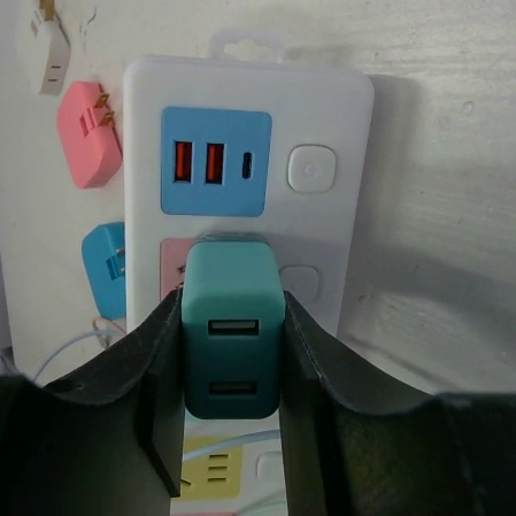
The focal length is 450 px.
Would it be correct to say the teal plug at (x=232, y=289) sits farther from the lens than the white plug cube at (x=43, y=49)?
no
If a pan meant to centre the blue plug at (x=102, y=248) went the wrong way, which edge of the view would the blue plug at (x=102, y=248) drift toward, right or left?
left
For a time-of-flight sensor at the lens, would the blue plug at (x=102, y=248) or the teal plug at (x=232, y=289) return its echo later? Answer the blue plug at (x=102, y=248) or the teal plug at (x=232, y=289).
the blue plug
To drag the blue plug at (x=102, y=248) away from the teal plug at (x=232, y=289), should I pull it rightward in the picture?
no
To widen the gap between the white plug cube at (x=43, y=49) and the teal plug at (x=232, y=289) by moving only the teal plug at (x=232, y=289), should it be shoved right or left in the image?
right
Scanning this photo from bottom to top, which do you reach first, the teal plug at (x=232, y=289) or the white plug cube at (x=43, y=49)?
the teal plug
